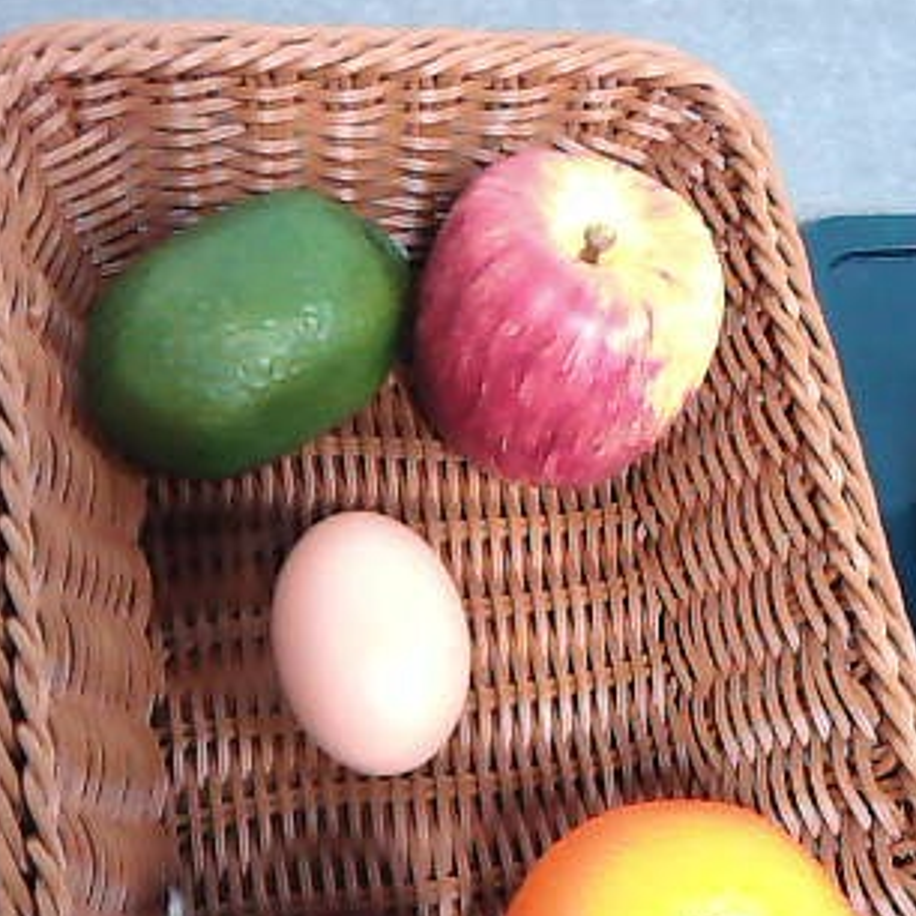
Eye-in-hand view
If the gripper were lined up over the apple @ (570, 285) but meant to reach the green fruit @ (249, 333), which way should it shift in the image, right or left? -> Left.
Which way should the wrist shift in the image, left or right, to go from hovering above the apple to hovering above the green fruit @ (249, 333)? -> Left.
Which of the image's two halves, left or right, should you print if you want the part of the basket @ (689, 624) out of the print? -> Left.
